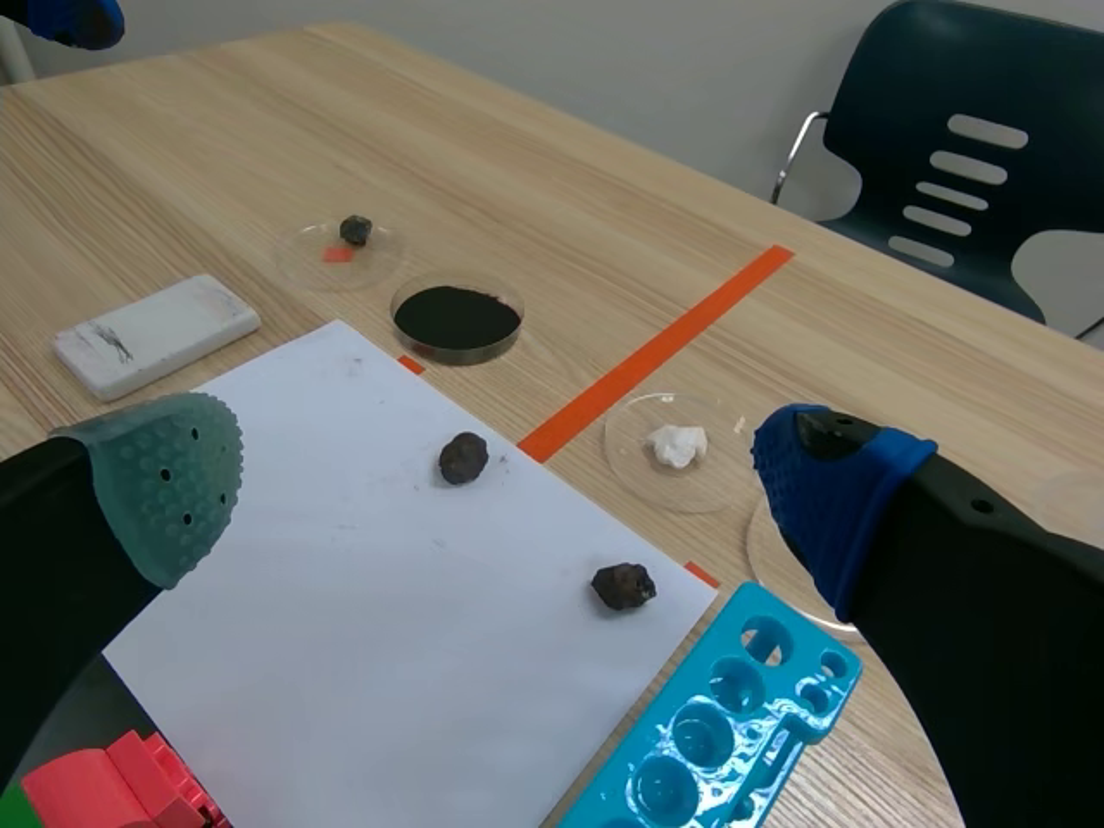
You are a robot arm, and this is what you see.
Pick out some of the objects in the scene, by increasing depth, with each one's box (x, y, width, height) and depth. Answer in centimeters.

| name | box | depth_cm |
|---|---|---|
| red plastic block | [107, 731, 98, 97] | 22.1 |
| white paper sheet | [107, 323, 607, 505] | 31.5 |
| dark brown rock | [592, 562, 65, 49] | 31.8 |
| petri dish | [745, 495, 117, 148] | 35.5 |
| dark brown rock | [438, 433, 50, 52] | 36.3 |
| petri dish | [604, 392, 150, 120] | 38.9 |
| white eraser block | [53, 274, 207, 128] | 39.4 |
| orange tape strip | [518, 247, 276, 215] | 40.0 |
| petri dish | [390, 271, 134, 95] | 46.2 |
| black powder | [393, 286, 128, 64] | 46.3 |
| petri dish | [276, 219, 129, 73] | 50.2 |
| orange tape strip | [323, 245, 32, 19] | 50.6 |
| dark brown rock | [340, 216, 33, 31] | 51.1 |
| dark blue chair | [771, 0, 333, 324] | 103.9 |

